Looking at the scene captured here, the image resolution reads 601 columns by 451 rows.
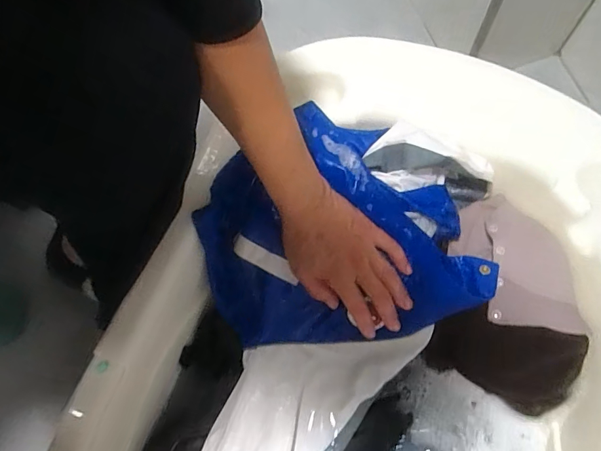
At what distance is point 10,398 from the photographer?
0.648 metres

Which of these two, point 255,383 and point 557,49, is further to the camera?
point 557,49

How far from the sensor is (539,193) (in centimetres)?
46.2

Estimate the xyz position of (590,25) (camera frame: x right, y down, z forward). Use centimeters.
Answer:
(47.3, -32.7, 67.3)

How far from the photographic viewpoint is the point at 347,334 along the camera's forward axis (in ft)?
1.609

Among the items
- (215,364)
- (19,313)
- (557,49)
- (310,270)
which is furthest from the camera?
(557,49)

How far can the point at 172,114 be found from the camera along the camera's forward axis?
15.68 inches

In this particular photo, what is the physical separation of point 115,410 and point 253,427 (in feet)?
0.455

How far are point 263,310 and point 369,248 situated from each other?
140mm

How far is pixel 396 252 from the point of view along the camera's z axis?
45.6 centimetres

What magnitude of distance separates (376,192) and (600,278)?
25.0 cm

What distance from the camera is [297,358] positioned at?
0.492 metres

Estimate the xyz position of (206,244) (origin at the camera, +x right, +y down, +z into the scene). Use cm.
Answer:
(-10.0, 2.1, 48.1)

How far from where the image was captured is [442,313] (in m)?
0.444

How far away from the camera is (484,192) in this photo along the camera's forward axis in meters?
0.495

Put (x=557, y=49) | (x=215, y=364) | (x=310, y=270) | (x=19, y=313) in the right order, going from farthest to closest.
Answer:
1. (x=557, y=49)
2. (x=19, y=313)
3. (x=215, y=364)
4. (x=310, y=270)

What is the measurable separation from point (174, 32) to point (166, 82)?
0.059 m

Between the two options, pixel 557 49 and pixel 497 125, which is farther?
pixel 557 49

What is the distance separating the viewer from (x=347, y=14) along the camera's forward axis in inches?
35.75

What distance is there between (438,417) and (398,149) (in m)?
0.306

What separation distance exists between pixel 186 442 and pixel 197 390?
2.87 inches

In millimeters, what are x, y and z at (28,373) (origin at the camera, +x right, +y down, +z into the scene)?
(-386, 212, 661)
